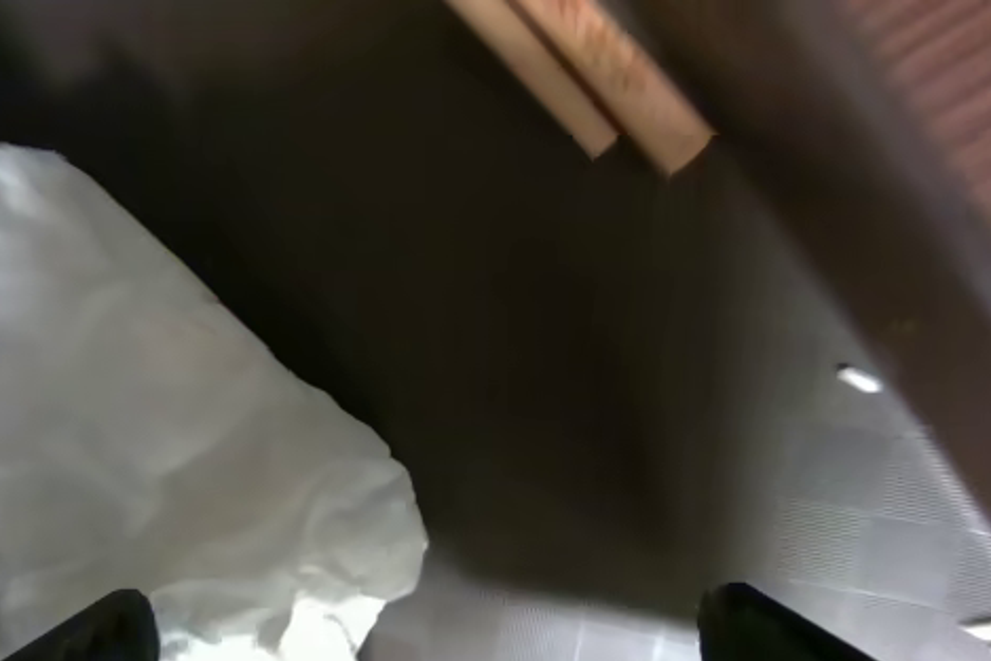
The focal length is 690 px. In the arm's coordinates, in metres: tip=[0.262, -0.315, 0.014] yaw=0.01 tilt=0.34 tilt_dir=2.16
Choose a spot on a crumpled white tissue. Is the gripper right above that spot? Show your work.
Crumpled white tissue: at (68, 425)
Spot straight below the gripper: (444, 567)
Offset right in the picture ≈ -0.043 m
Offset up in the picture ≈ 0.028 m
Picture right, in the arm's axes = (cos(yaw), sin(yaw)) = (cos(0.01), sin(0.01)) = (1.000, 0.010)
Picture up, in the arm's axes = (-sin(yaw), cos(yaw)) = (-0.010, 1.000)
Move = offset right * picture right + offset up * picture up = -0.043 * (1.000, 0.010) + 0.028 * (-0.010, 1.000) = (-0.043, 0.028) m
New position = tip + move = (0.262, -0.315) + (-0.043, 0.028) = (0.219, -0.287) m
Distance to move = sqrt((-0.043)^2 + 0.028^2) = 0.051 m
Lined up (within 0.02 m)? 0.051 >= 0.02, so no
